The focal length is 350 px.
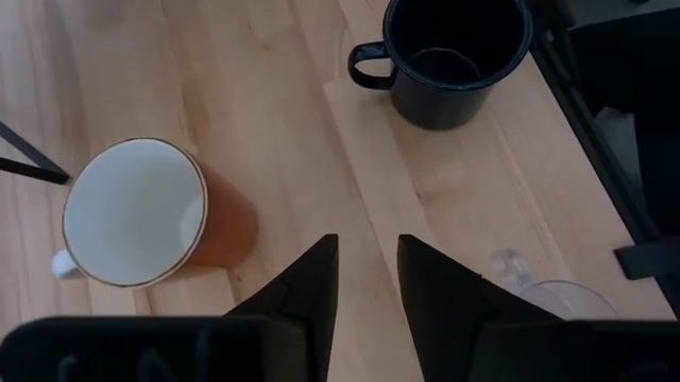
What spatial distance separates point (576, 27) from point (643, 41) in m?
0.074

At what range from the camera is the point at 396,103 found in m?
0.314

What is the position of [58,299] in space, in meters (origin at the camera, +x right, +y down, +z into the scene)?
(-0.267, 0.100, 0.320)

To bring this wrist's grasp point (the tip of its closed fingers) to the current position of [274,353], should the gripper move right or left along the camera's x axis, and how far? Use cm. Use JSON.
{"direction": "left", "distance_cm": 1.8}

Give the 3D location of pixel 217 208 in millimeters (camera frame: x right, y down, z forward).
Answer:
(-78, 9, 215)

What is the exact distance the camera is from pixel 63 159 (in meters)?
0.354

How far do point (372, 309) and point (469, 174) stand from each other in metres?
0.145

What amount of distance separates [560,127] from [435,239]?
6.00 inches

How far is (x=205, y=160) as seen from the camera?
0.336 meters

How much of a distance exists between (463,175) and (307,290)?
0.872 feet

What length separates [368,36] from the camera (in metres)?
0.347

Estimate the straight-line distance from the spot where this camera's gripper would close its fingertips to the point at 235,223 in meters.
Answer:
0.168

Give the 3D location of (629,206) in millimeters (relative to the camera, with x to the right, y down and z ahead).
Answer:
(240, 10, 284)

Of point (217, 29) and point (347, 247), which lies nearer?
point (347, 247)

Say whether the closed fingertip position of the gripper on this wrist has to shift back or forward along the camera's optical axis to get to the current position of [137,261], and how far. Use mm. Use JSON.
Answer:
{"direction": "forward", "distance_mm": 90}

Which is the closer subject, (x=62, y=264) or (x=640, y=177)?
(x=62, y=264)

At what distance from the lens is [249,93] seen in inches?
13.65

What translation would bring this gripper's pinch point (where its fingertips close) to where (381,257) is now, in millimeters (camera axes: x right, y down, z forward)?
(24, 35, 188)

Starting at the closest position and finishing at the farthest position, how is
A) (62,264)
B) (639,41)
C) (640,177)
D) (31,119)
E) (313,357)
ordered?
1. (313,357)
2. (62,264)
3. (640,177)
4. (639,41)
5. (31,119)

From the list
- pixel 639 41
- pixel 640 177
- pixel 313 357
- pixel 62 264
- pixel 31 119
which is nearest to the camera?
pixel 313 357

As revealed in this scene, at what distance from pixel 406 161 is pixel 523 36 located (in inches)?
5.12

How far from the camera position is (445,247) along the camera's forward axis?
29.4cm

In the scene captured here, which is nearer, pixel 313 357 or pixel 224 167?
pixel 313 357

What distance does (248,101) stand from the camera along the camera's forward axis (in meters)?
0.345

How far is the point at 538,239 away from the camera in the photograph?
0.287 m

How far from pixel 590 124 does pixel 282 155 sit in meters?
0.279

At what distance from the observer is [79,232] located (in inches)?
8.14
